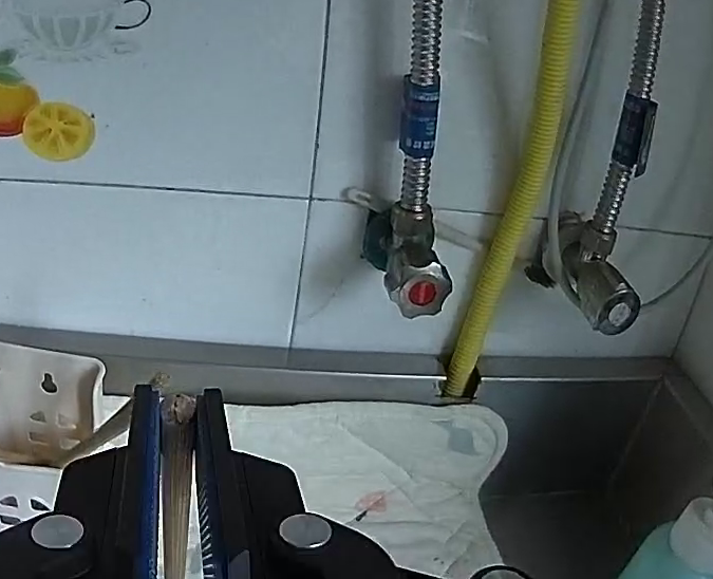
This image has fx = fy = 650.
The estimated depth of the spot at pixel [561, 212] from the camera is 41 centimeters.
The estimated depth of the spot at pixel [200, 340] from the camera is 43 centimeters.
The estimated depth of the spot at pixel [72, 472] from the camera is 9 centimeters.
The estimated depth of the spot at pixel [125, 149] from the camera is 36 centimeters.
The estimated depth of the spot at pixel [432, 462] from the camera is 47 centimeters.
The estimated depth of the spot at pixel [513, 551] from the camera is 46 centimeters.
